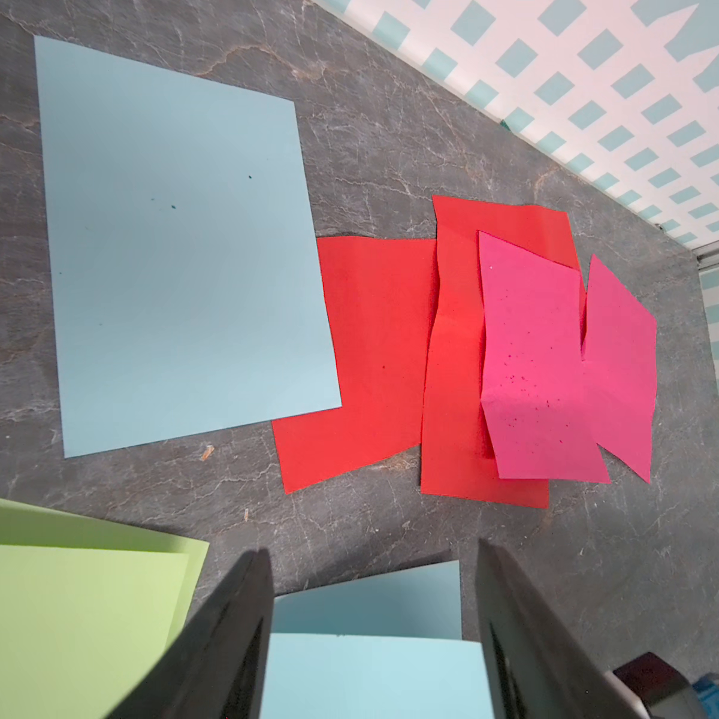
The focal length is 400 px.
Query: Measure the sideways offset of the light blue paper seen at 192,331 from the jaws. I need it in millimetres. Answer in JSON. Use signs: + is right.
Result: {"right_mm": -100}
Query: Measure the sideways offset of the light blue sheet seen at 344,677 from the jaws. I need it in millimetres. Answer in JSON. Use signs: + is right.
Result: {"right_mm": -13}
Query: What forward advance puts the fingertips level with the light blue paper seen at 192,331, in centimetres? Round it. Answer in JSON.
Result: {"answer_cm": 15}
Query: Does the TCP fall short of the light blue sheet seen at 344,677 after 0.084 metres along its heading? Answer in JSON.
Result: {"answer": false}
